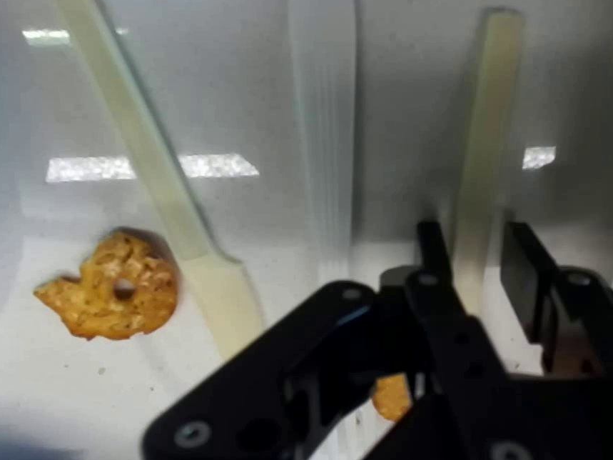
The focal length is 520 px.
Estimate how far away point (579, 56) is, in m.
0.149
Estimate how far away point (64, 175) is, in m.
0.146
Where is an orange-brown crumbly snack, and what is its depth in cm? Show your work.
Location: (105, 308)
Endpoints: (87, 259), (140, 331)
Apparent size = sqrt((140 - 87)^2 + (331 - 259)^2) = 89 px
Real size: about 2.8 cm
Distance from the camera = focal length * real size / apparent size = 520 * 2.8 / 89 = 16.4 cm
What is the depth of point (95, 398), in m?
0.180
